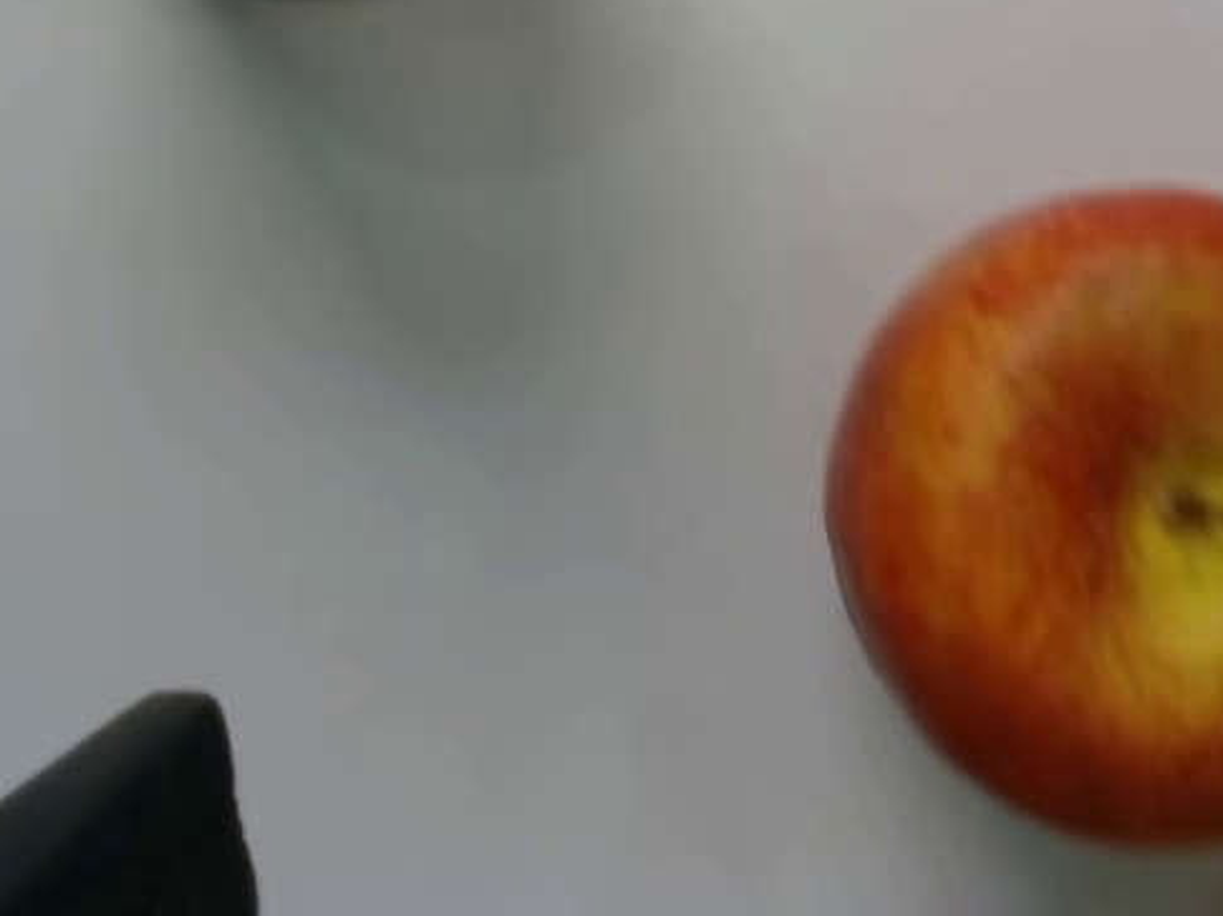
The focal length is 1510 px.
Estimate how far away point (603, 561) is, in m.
0.23
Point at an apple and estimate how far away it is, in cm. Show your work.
Location: (1153, 508)
Edges: (1151, 193), (1151, 844)
Apparent span = 844 - 193 = 651 px
Real span ≈ 7.1 cm
Distance = focal length × real span / apparent span = 1510 × 7.1 / 651 = 16.5 cm
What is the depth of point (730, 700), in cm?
23.1
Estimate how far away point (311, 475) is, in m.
0.23
